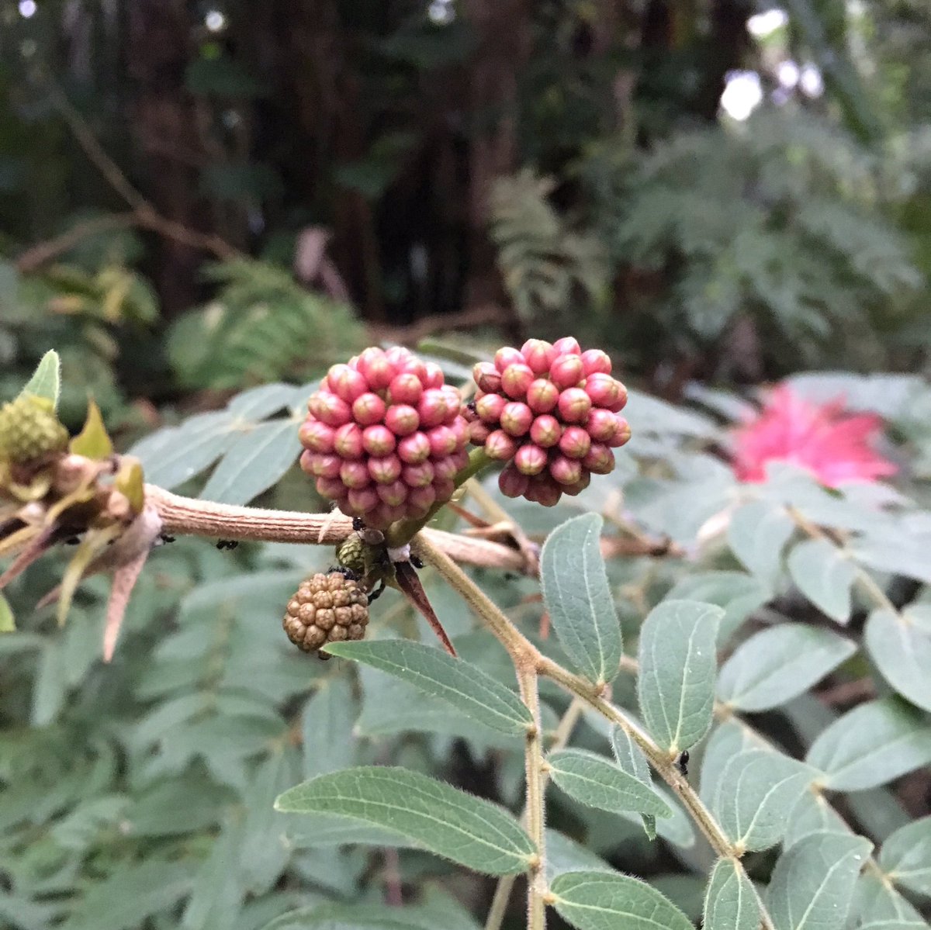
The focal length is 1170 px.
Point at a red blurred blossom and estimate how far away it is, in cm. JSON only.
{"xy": [810, 440], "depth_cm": 37.8}
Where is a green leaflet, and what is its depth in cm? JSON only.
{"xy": [420, 814], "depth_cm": 15.1}
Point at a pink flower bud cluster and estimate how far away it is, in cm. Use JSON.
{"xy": [383, 436], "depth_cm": 14.7}
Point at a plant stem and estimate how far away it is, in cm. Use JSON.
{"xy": [304, 529], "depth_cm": 16.0}
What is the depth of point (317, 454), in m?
0.152
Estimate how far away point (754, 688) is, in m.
0.222
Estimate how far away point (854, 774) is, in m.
0.208
